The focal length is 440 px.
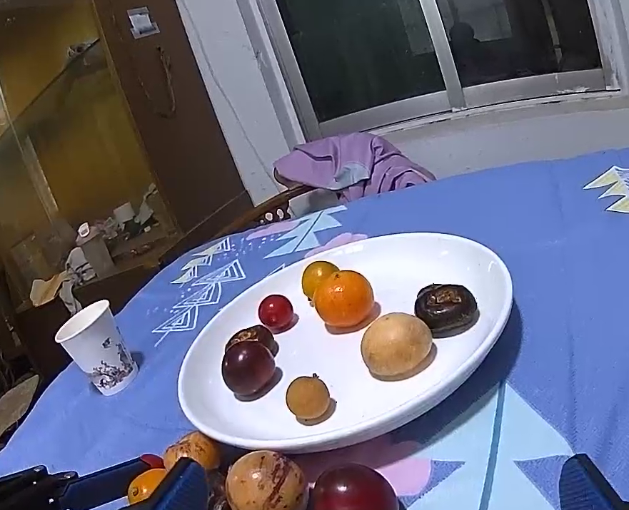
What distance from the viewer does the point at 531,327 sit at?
0.900 ft

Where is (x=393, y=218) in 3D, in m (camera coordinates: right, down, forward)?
(0.098, -0.047, 0.545)

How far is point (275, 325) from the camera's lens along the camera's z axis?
0.377m

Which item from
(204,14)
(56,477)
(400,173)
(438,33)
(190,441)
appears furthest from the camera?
(204,14)

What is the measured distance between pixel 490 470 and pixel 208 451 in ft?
0.556

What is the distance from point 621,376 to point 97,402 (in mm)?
480

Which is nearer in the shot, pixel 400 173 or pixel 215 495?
pixel 215 495

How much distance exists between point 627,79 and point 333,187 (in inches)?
39.26

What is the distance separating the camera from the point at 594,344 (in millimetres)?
233

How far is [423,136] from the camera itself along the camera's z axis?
138.5 centimetres

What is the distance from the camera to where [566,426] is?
0.621ft

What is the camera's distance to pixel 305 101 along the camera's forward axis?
158.9 cm

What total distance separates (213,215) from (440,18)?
3.237 ft

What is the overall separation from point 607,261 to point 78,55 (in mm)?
1508

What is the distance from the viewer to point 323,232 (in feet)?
1.963

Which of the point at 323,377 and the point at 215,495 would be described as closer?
the point at 215,495

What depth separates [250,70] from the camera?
1.456 metres

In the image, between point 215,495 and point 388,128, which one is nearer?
point 215,495

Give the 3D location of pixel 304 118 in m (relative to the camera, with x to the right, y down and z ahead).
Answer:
(-0.050, -0.519, 1.611)

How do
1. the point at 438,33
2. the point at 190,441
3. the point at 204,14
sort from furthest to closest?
the point at 204,14
the point at 438,33
the point at 190,441

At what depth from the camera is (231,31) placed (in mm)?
1407

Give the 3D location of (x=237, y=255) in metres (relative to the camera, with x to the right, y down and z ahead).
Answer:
(-0.118, -0.002, 0.670)

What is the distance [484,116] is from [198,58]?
101.9 cm
